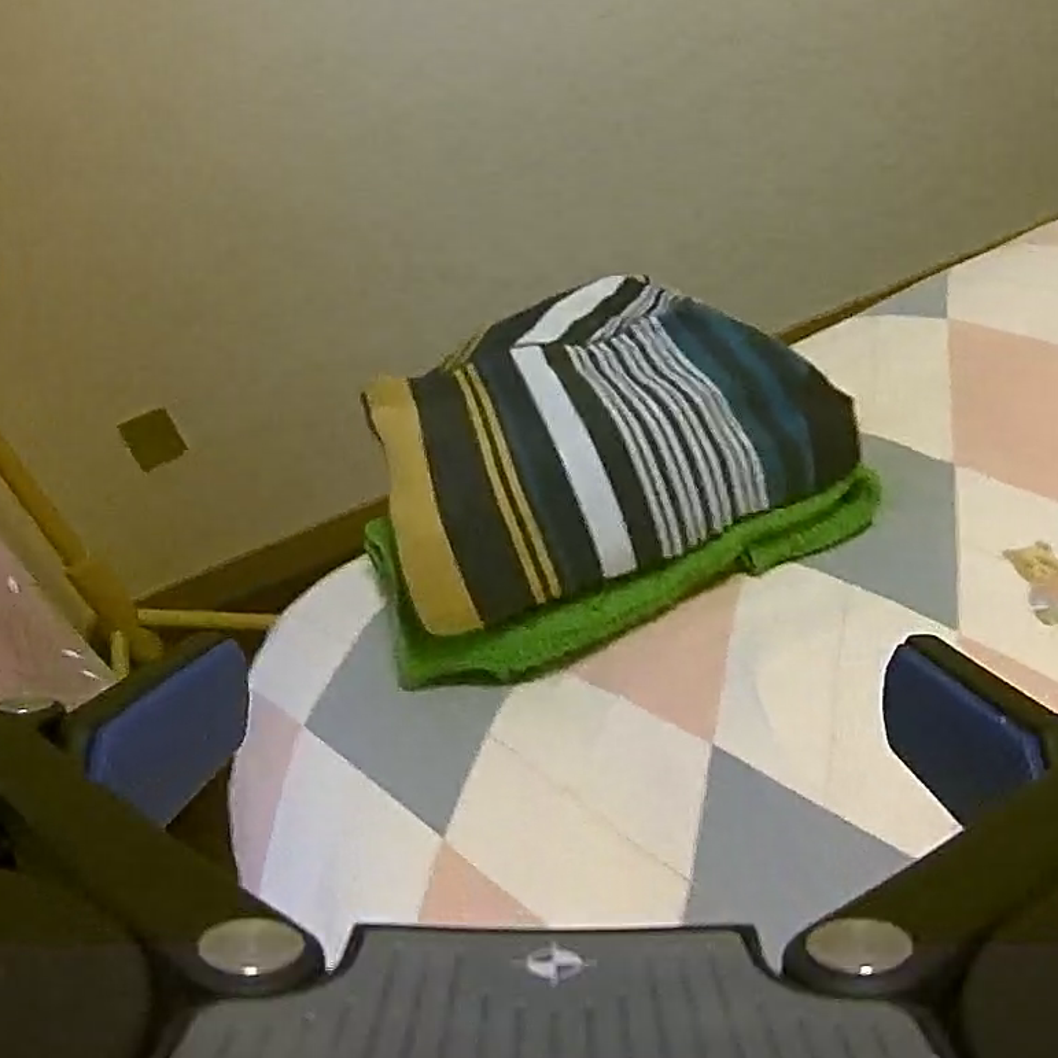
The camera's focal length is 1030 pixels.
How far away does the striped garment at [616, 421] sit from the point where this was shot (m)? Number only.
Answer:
0.590
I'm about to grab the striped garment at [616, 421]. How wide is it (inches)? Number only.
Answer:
10.2
